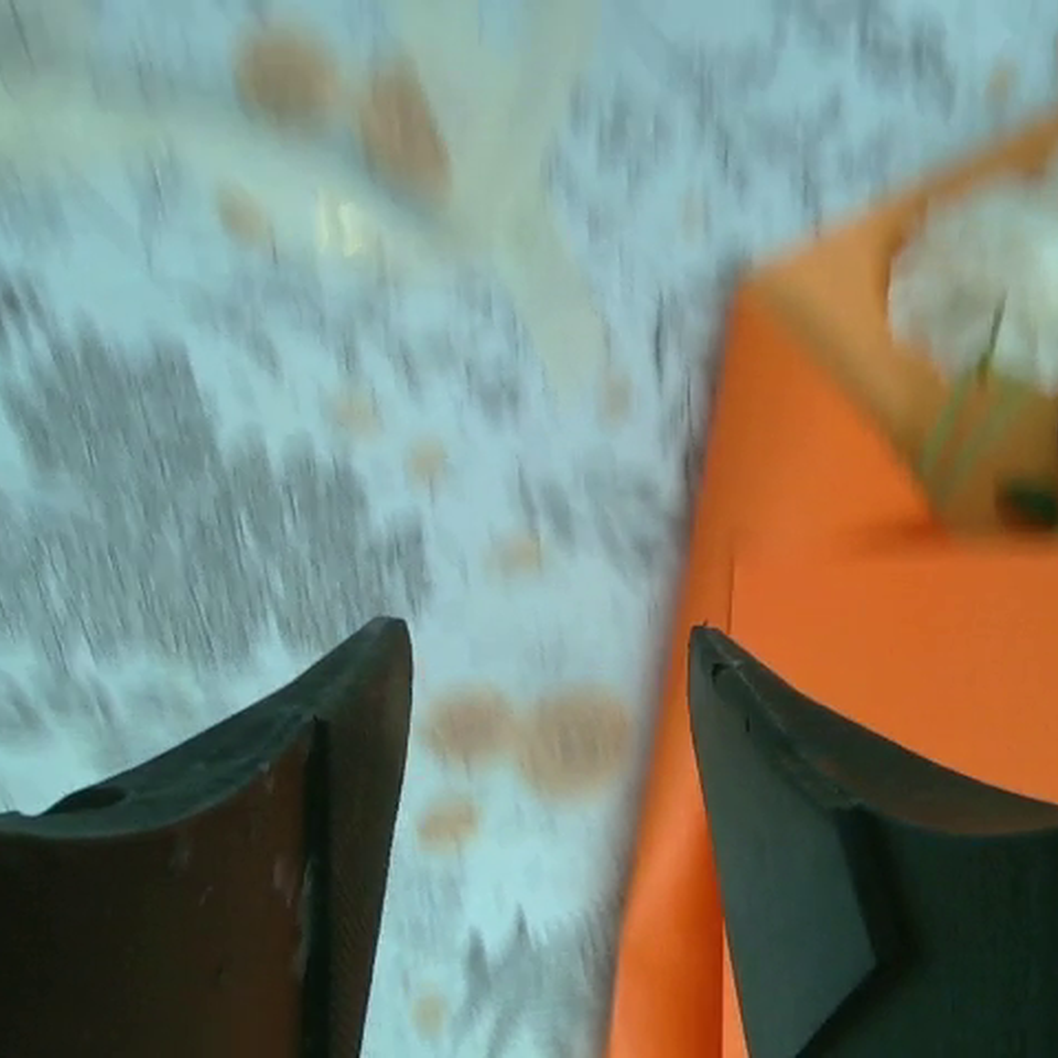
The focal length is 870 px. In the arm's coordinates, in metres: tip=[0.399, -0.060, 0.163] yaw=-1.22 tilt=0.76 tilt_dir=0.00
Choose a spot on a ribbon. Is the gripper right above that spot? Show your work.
Ribbon: pixel (501, 199)
Spot straight below the gripper: (413, 517)
Offset right in the picture ≈ 0.030 m
Offset up in the picture ≈ 0.103 m
Picture right, in the arm's axes = (cos(yaw), sin(yaw)) = (cos(-1.22), sin(-1.22)) = (0.344, -0.939)
Picture up, in the arm's axes = (-sin(yaw), cos(yaw)) = (0.939, 0.344)
Move = offset right × picture right + offset up × picture up = 0.030 × (0.344, -0.939) + 0.103 × (0.939, 0.344) = (0.107, 0.007) m
Target = tip + move = (0.399, -0.060) + (0.107, 0.007) = (0.506, -0.053) m
Distance to move = √(0.107² + 0.007²) = 0.107 m
Lined up (within 0.02 m)? 0.107 ≥ 0.02, so no
